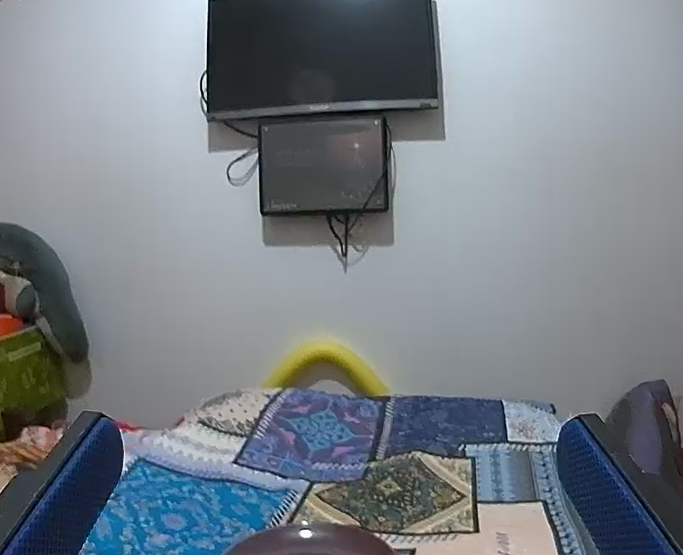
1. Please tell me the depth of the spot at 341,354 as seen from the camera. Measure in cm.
162.0 cm.
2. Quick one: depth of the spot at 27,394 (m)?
1.495 m.
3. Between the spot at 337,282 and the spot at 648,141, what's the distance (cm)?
113.6 cm.
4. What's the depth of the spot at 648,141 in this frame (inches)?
57.0 in.
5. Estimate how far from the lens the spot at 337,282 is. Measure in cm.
161.8 cm.
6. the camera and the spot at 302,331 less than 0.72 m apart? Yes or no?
No.
